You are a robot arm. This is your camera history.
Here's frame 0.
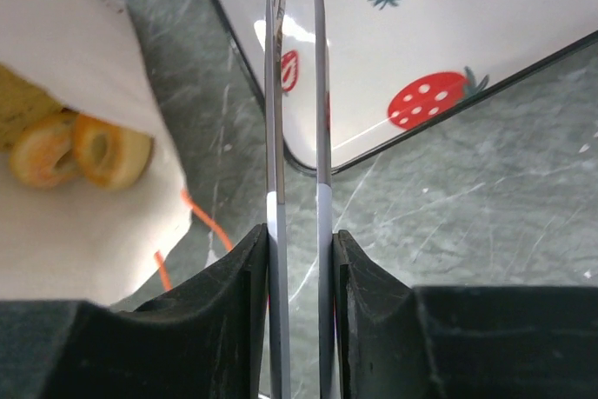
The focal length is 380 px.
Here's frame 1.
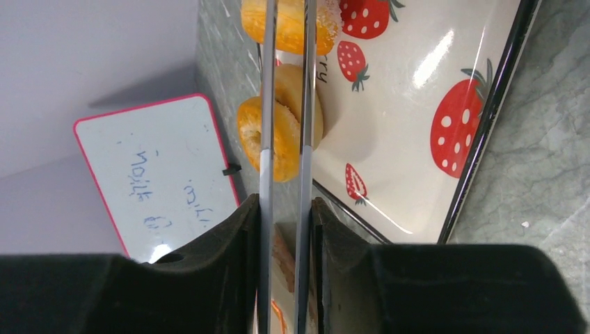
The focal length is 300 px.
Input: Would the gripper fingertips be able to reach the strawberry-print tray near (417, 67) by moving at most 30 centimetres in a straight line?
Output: Yep.
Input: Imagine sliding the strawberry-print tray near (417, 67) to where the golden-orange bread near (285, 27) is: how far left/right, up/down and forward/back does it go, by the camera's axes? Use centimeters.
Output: left: 8.9 / up: 3.2 / forward: 1.1
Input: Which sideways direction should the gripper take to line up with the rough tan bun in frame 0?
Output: left
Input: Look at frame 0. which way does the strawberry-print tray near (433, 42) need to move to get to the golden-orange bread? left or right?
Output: left
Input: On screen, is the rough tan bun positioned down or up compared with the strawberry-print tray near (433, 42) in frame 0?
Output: down
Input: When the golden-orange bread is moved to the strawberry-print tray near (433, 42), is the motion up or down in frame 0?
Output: up
